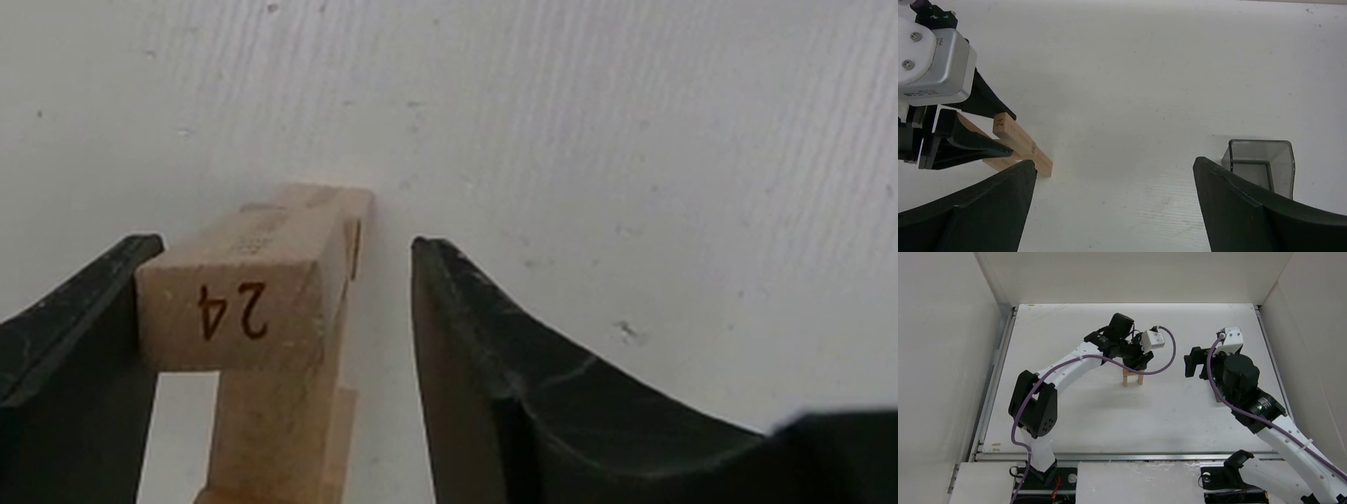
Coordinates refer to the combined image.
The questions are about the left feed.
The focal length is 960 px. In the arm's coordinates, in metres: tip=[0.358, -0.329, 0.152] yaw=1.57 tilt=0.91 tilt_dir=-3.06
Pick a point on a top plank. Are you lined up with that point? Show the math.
Top plank: at (240, 313)
Where the gripper would land if lowered straight down: (281, 258)
Error right in the image ≈ -0.001 m
Error up in the image ≈ -0.004 m
Image right, in the arm's axes = (cos(yaw), sin(yaw)) = (cos(1.57), sin(1.57)) = (0.001, 1.000)
Image up, in the arm's axes = (-sin(yaw), cos(yaw)) = (-1.000, 0.001)
Move = error right · image right + error up · image up = -0.001 · (0.001, 1.000) + (-0.004) · (-1.000, 0.001) = (0.004, -0.001) m
New position = tip + move = (0.358, -0.329) + (0.004, -0.001) = (0.362, -0.330) m
Length of the move = √(0.004² + (-0.001)²) = 0.004 m
Lined up (within 0.02 m)? 0.004 < 0.02, so yes
